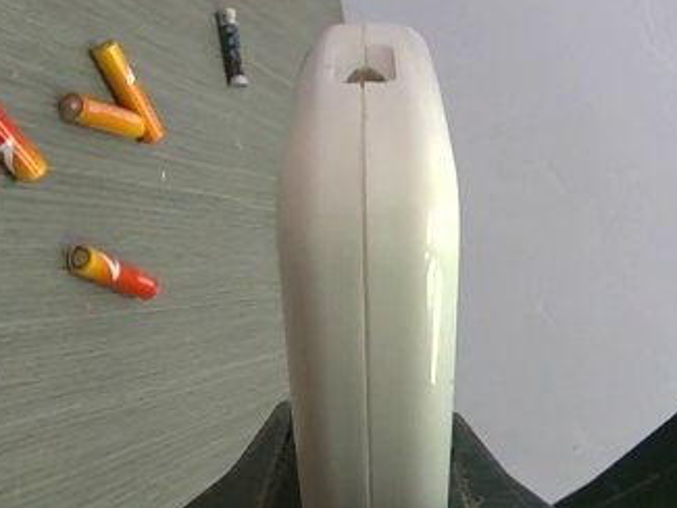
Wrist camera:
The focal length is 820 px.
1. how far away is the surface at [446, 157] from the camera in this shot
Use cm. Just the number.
8.0
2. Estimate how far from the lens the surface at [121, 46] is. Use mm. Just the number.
358
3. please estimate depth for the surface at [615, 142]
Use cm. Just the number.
70.5
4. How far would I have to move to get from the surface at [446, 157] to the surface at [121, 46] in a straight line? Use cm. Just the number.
30.6
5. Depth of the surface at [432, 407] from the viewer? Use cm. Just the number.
8.3
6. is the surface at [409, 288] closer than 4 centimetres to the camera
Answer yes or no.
No
